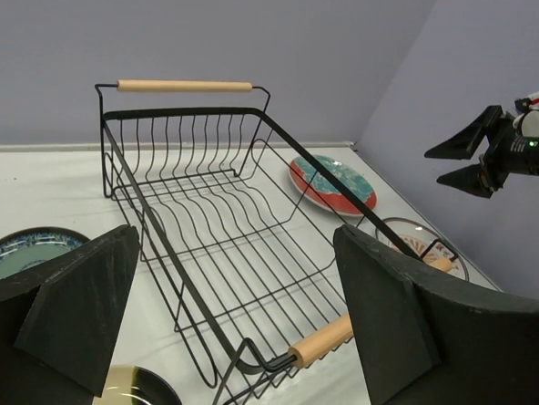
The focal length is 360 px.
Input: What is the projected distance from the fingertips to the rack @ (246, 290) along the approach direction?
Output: About 5.6 in, forward only.
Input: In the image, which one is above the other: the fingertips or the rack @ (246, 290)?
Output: In the image, the fingertips are above the rack @ (246, 290).
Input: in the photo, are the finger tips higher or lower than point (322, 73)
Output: The finger tips are lower in the photo.
